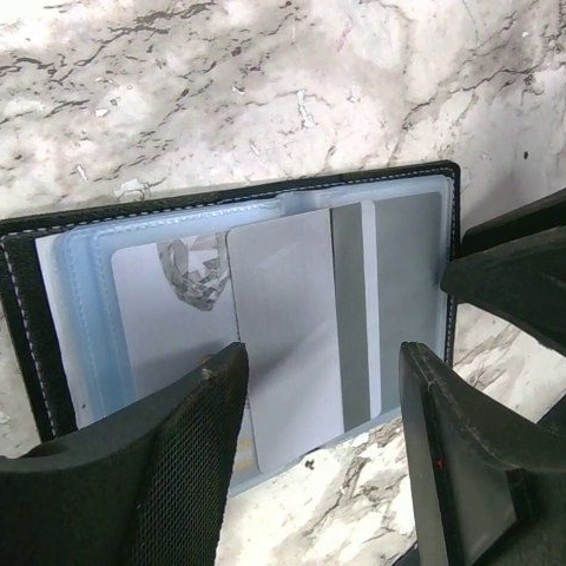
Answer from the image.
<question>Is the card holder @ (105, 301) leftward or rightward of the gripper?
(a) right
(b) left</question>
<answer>(b)</answer>
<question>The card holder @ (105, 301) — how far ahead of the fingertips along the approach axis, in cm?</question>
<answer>0.6 centimeters</answer>
